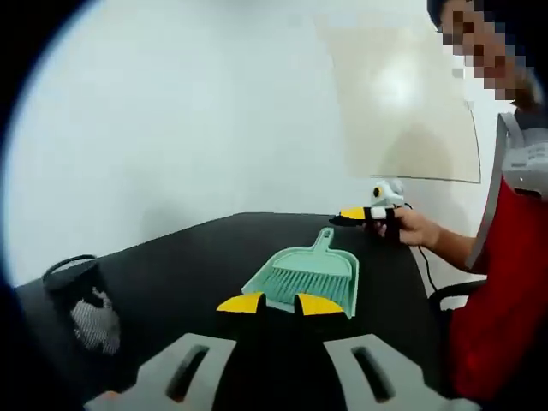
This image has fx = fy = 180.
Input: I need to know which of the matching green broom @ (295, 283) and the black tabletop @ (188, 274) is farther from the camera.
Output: the black tabletop
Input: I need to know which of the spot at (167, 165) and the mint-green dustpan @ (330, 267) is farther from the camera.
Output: the spot at (167, 165)
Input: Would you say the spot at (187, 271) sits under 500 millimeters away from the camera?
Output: yep
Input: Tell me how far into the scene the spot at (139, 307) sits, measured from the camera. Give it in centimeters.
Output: 16.9 centimeters
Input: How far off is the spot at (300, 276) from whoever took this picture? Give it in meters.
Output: 0.247 meters
